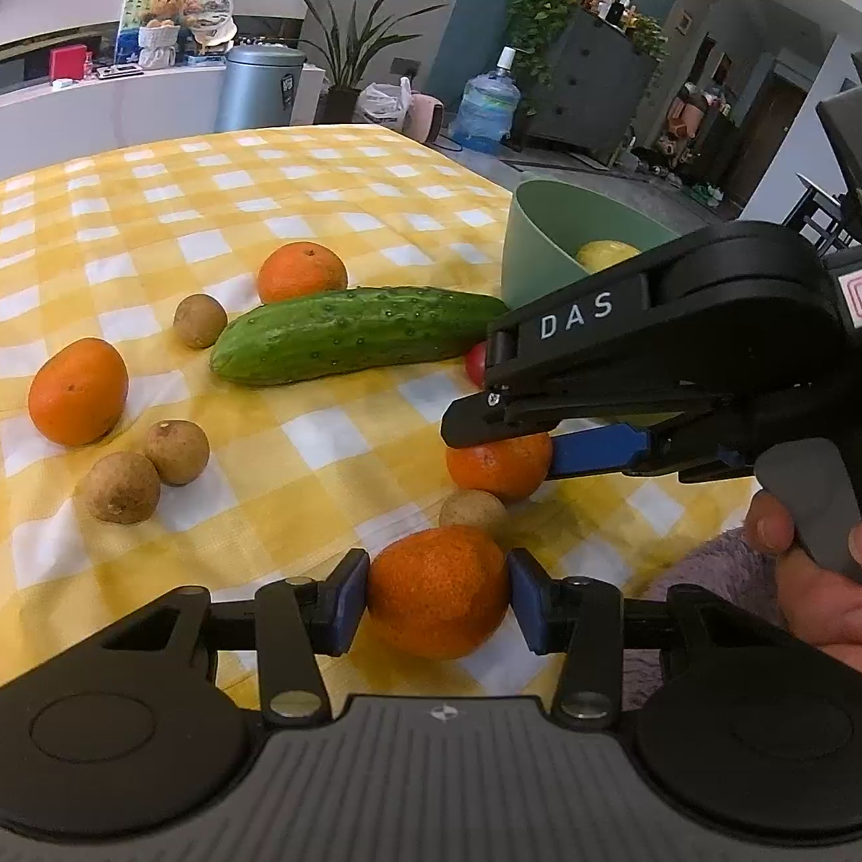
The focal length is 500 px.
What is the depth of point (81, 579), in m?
0.131
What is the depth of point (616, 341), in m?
0.102
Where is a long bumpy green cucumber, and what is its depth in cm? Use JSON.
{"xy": [313, 336], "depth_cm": 20.8}
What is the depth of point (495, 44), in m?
1.994
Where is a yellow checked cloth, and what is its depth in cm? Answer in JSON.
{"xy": [48, 258], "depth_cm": 22.4}
